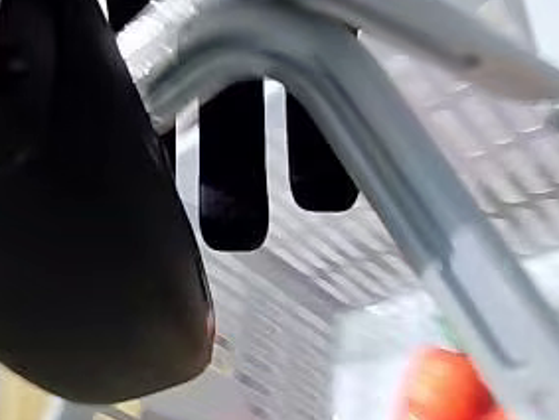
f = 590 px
Q1. Quick sanity check: point (186, 316) more than 4 cm out from the camera?
A. Yes
B. No
A1. A.

Q2. How much farther than point (8, 8) is point (149, 66) from the camera?
A. 1.8 cm
B. 3.9 cm
C. 5.7 cm
D. 2.6 cm
A2. B.

Q3. Depth of point (24, 233) from the viewer?
A. 5.8 cm
B. 1.3 cm
C. 2.8 cm
D. 12.2 cm
A3. A.

Q4. quick check: point (184, 4) or point (107, 150) closer to cam?
A. point (184, 4)
B. point (107, 150)
A4. B.

Q5. 3.1 cm: is point (85, 298) farther than that from the camera?
A. Yes
B. No
A5. A.

Q6. Could you work out the distance between point (8, 8) and point (24, 233)?
A6. 2.3 cm

